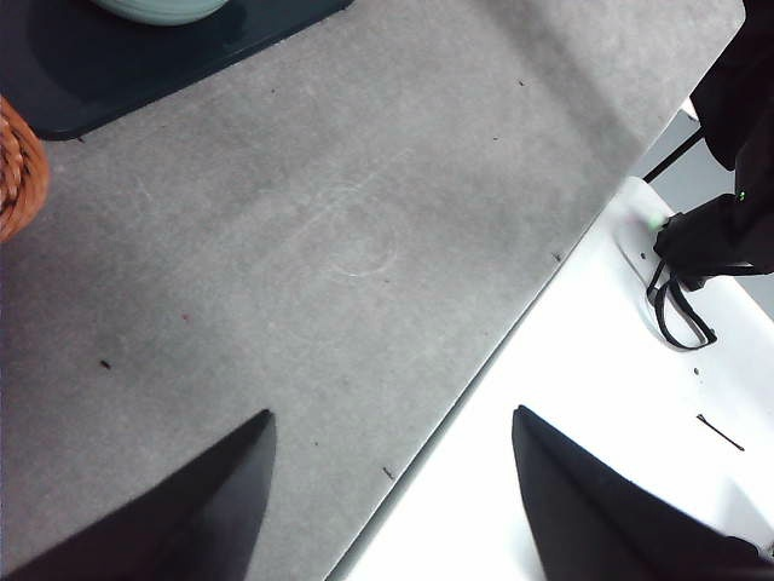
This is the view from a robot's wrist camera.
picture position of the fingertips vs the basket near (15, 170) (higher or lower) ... Lower.
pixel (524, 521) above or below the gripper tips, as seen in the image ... Below.
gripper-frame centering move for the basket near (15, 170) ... Left by 151 mm and up by 40 mm.
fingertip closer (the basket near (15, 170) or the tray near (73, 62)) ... The basket.
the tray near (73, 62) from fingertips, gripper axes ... Left by 177 mm, up by 83 mm and forward by 220 mm.
